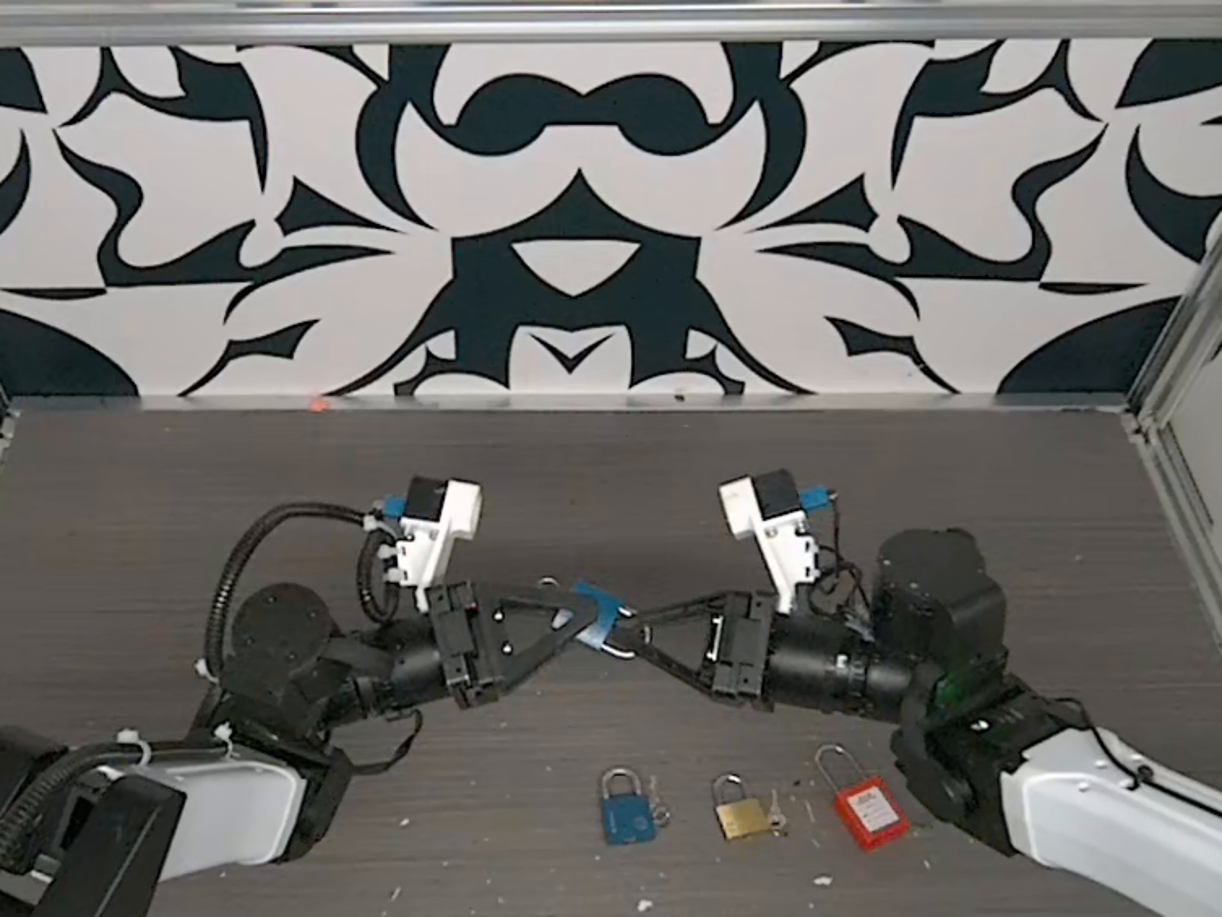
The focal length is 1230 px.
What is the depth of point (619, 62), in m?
1.006
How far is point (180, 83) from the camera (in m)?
1.015
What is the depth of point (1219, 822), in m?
0.543
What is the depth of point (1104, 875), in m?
0.591
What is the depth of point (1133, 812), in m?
0.568
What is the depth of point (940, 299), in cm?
120.5
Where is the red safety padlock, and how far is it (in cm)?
(869, 825), 93.6 cm
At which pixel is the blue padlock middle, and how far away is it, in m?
(630, 817), 0.950 m
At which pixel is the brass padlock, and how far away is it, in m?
(739, 813), 0.965 m
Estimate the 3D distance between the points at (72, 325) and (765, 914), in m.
0.840
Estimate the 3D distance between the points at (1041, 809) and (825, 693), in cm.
14.2
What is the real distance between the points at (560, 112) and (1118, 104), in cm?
47.2
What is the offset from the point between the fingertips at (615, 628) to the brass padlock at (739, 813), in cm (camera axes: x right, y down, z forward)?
11.1, 15.9, 18.3
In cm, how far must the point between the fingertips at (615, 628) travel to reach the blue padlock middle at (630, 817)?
23.3
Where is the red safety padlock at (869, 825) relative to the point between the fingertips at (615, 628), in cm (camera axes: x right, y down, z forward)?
20.5, 16.1, 15.4
